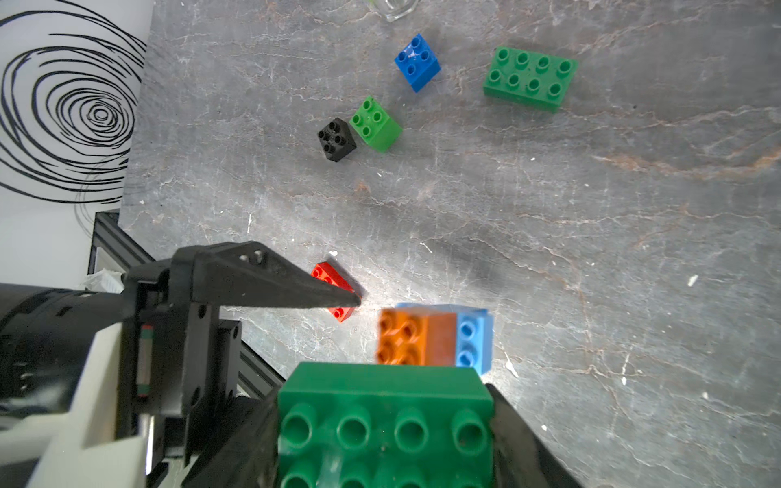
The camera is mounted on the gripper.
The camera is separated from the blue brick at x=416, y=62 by 10.3 in.
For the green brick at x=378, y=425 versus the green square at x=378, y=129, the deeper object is the green square.
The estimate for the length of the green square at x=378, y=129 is 1.8 in.
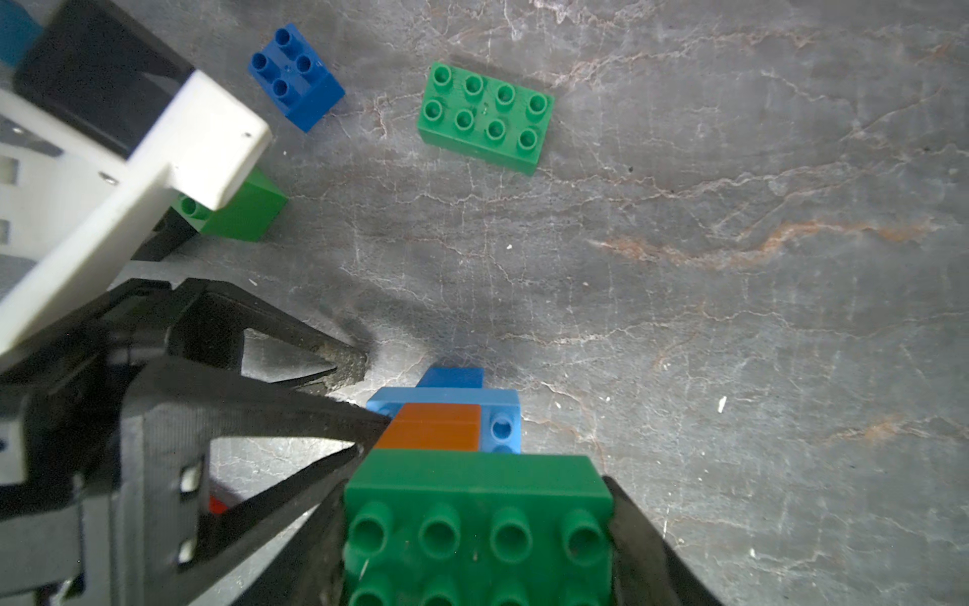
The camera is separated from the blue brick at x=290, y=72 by 6.8 in.
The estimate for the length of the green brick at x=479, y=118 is 2.4 in.
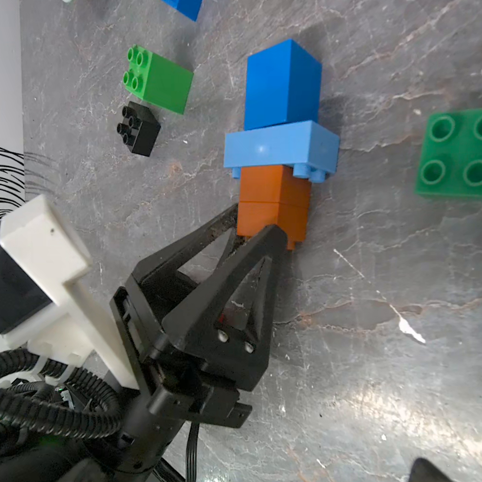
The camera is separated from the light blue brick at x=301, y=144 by 6.7 in.
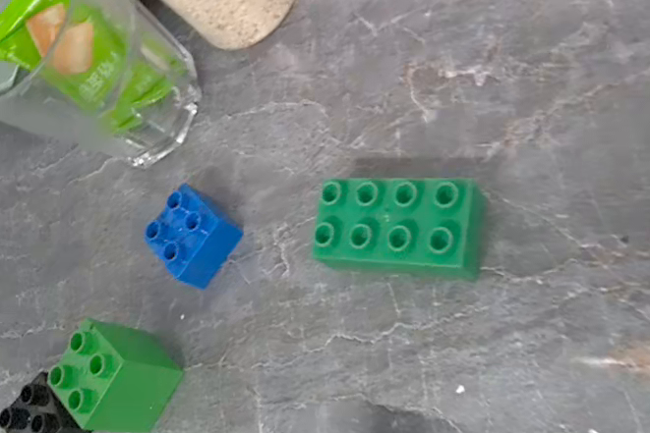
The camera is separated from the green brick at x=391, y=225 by 9.9 in.
